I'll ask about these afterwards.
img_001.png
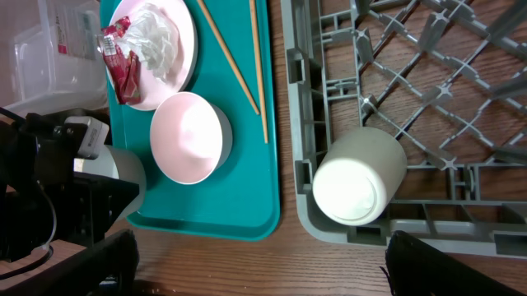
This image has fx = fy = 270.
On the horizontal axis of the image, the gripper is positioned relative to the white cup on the left.
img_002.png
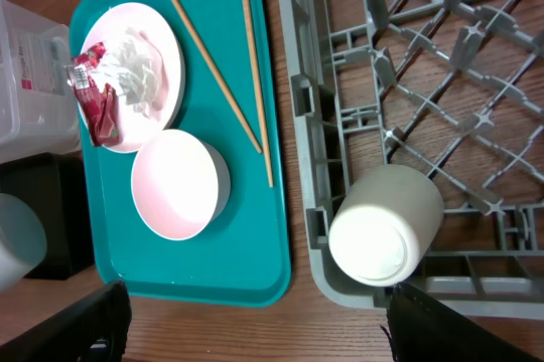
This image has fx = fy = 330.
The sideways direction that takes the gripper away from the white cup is left.
